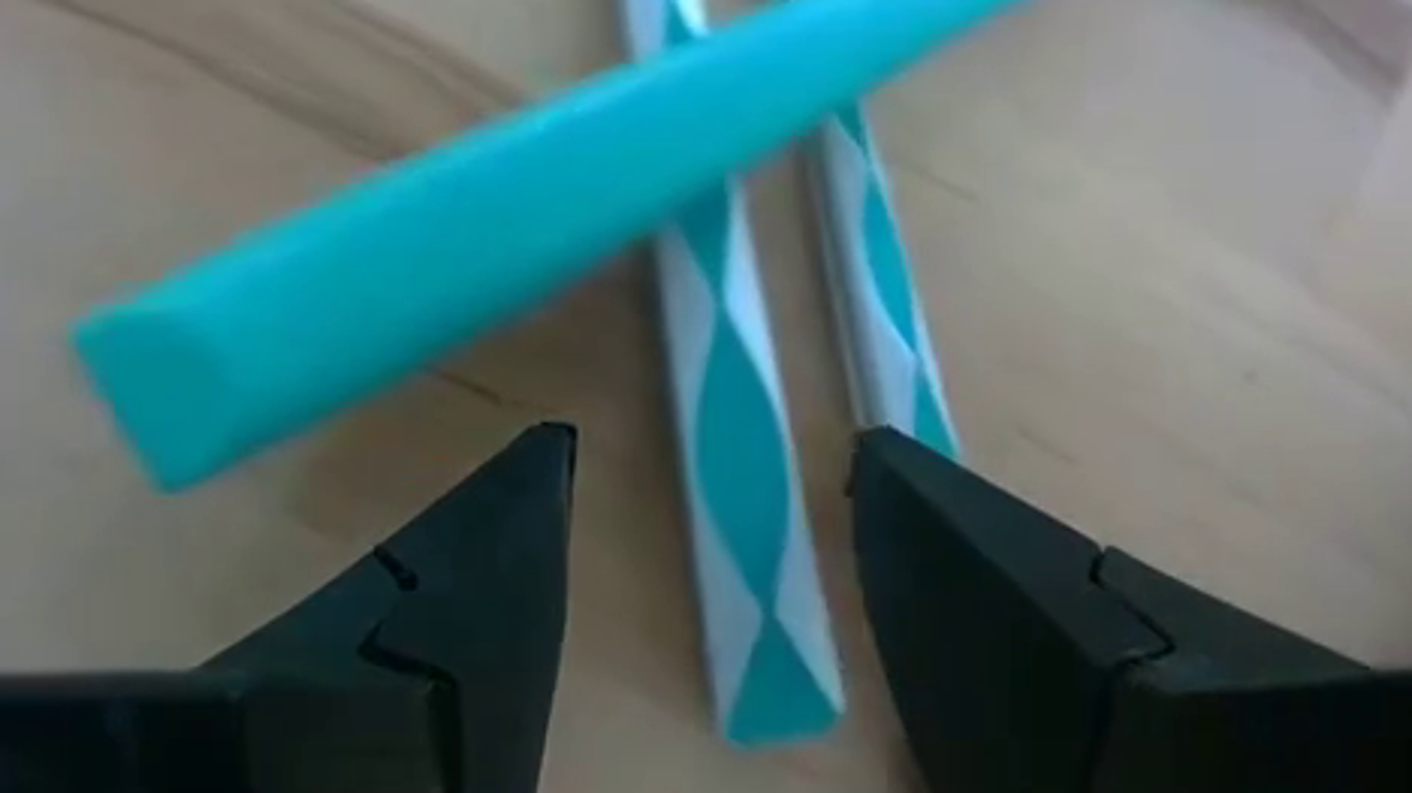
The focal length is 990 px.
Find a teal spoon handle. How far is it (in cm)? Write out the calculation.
Pixel: (354, 287)
Edges: (542, 104), (617, 252)
Size in pixels = √((617 - 542)² + (252 - 104)²) = 166 px
Real size ≈ 1.6 cm
Depth = focal length · real size / size in pixels = 990 · 1.6 / 166 = 9.5 cm
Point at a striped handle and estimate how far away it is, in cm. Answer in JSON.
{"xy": [761, 604], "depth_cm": 11.7}
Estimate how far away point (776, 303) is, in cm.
12.4
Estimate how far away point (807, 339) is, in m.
0.124
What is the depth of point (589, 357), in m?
0.121
